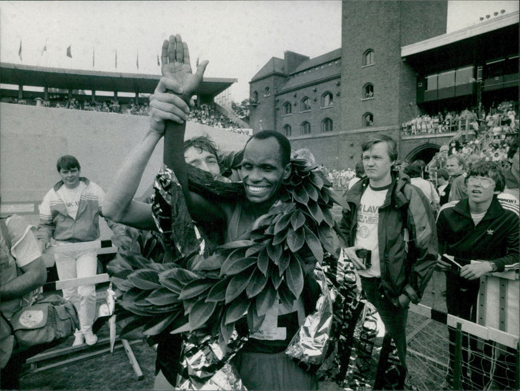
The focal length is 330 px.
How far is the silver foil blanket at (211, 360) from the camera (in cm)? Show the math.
Edge pixels: (175, 387), (246, 388)
Real span ≈ 28.5 cm
Apparent span = sqrt((246 - 175)^2 + (388 - 387)^2) = 71 px
Depth = focal length * real span / apparent span = 330 * 28.5 / 71 = 132.5 cm
